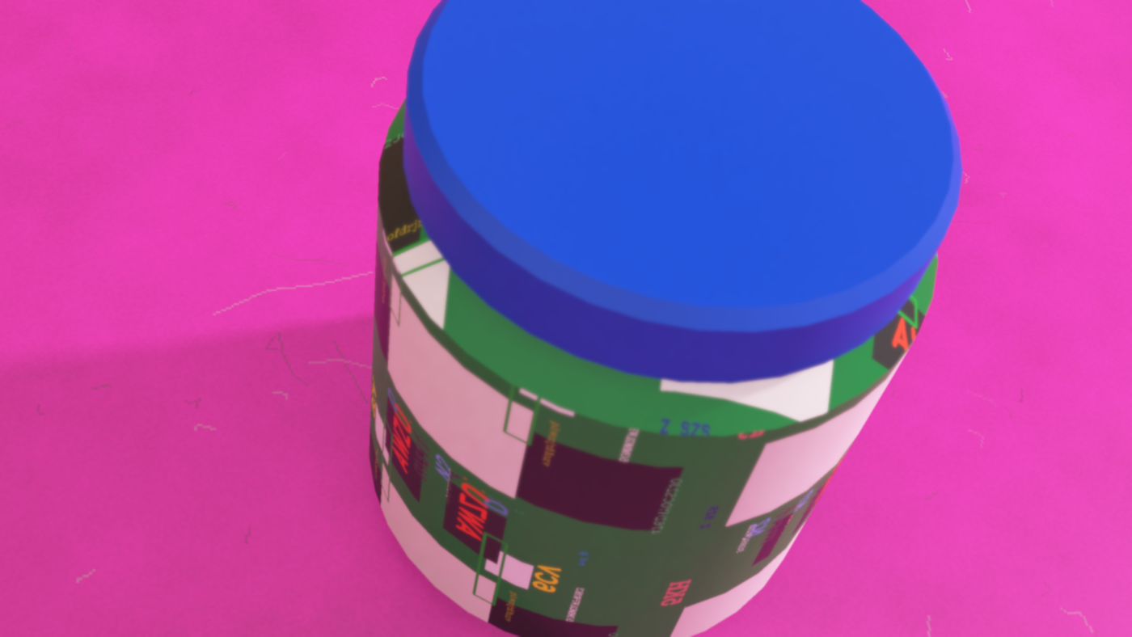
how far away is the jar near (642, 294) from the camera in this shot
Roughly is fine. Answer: roughly 151 millimetres
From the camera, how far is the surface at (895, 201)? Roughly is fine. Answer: roughly 166 millimetres
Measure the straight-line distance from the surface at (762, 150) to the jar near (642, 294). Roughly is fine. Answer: roughly 31 millimetres
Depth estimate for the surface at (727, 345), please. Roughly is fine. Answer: roughly 155 millimetres
